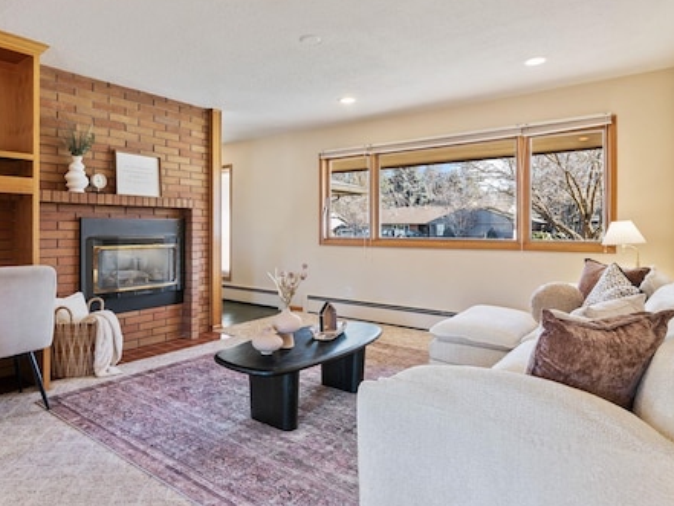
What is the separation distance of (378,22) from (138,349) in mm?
3359

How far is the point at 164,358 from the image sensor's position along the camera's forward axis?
374 cm

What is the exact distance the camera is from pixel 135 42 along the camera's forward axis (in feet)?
9.32

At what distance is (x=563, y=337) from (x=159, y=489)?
67.4 inches

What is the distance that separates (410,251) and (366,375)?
1.96 m

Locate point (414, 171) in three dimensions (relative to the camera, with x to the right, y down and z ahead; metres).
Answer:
(0.85, -0.92, 5.13)

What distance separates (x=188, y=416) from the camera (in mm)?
2651

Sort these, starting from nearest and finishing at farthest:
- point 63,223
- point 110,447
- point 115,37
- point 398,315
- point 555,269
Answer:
point 110,447 < point 115,37 < point 63,223 < point 555,269 < point 398,315

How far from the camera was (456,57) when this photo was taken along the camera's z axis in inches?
132

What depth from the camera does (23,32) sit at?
2639 millimetres

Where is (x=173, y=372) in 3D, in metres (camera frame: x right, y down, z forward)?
(-1.27, 0.92, 3.39)

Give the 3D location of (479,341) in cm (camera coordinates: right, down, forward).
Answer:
(90, 57, 306)

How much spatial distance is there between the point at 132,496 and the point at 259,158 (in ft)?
16.3

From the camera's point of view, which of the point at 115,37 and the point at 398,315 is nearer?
the point at 115,37

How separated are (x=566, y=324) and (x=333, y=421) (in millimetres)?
1636

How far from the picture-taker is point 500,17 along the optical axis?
8.94 ft

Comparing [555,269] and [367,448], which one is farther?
[555,269]

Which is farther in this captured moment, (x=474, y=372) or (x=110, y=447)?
(x=110, y=447)

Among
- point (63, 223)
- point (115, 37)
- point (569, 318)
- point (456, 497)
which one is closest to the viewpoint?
point (456, 497)

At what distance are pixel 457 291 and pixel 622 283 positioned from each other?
6.76 feet

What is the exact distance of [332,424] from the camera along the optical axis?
2.64 meters

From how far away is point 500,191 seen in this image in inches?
183

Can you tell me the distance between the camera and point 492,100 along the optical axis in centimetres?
455
